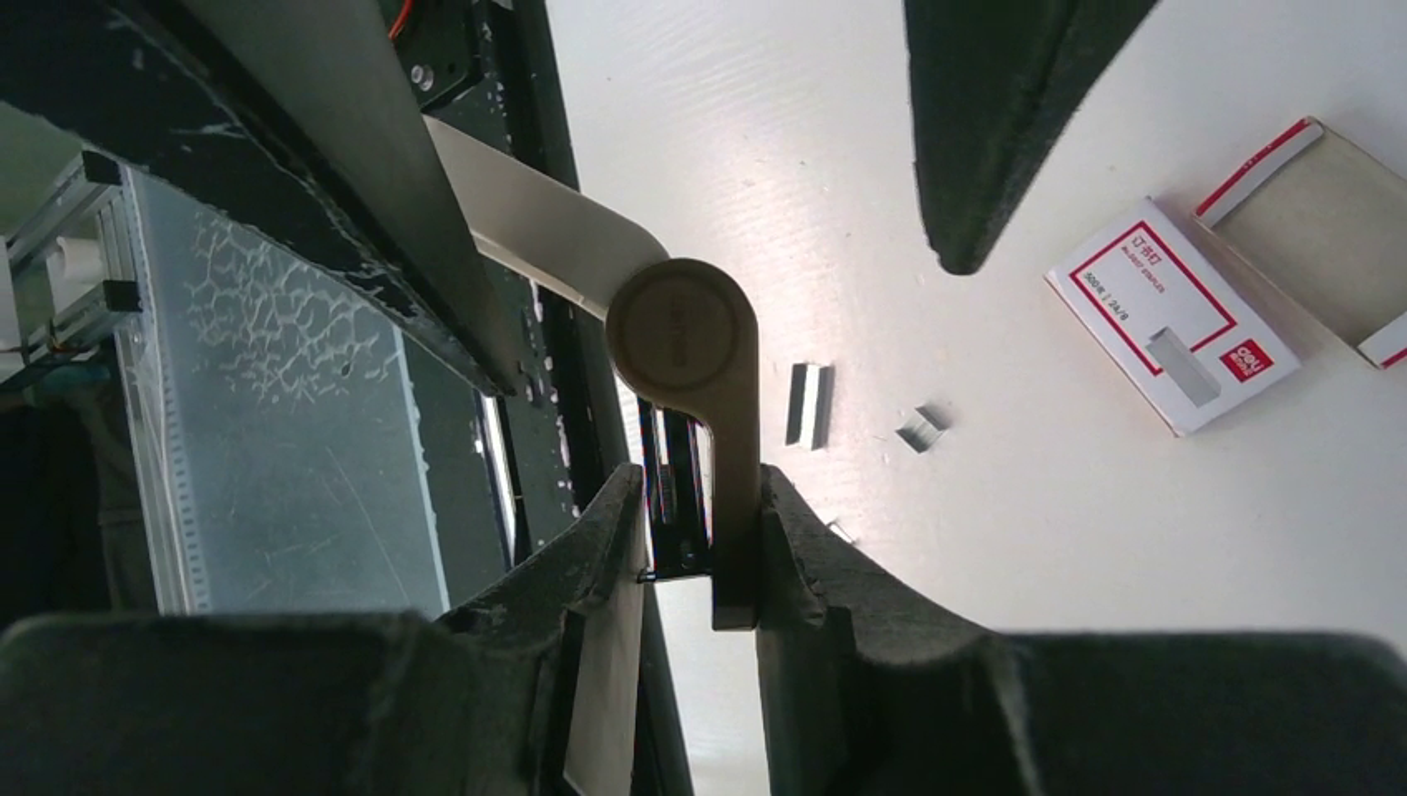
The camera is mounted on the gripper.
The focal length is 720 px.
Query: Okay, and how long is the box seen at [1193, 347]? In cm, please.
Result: 6.7
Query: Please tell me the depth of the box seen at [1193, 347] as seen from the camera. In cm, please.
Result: 22.0
